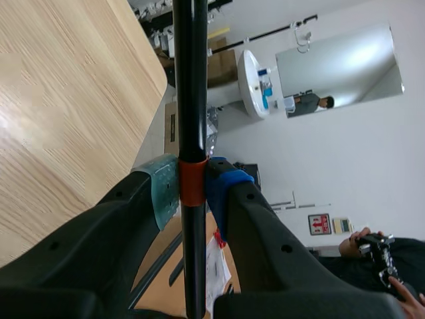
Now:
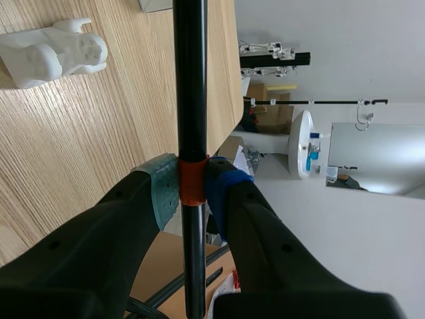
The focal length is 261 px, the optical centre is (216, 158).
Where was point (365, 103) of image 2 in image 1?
[297, 24]
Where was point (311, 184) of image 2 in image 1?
[273, 121]
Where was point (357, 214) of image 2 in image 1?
[323, 134]
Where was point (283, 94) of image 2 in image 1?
[219, 40]
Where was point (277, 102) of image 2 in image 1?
[213, 51]
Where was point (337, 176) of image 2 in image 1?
[294, 105]
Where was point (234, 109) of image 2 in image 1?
[154, 80]
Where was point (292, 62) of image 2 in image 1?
[214, 4]
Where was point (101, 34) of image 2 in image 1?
out of view
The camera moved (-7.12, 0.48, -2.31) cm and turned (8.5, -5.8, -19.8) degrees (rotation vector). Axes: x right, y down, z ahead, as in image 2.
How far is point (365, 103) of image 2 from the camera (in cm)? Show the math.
Match in image 1: (297, 24)
Lens distortion: small
With the camera's turn undone = (297, 24) rotated by (-8.5, 5.8, 19.8) degrees = (356, 103)
Disparity in x = 356 - 365 = -9 px, too small to triangulate
Depth ≈ 153.1 cm
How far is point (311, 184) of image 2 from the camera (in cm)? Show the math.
Match in image 1: (273, 121)
Lens distortion: small
With the camera's turn undone = (273, 121) rotated by (-8.5, 5.8, 19.8) degrees = (303, 185)
Disparity in x = 303 - 311 = -8 px, too small to triangulate
Depth ≈ 224.5 cm
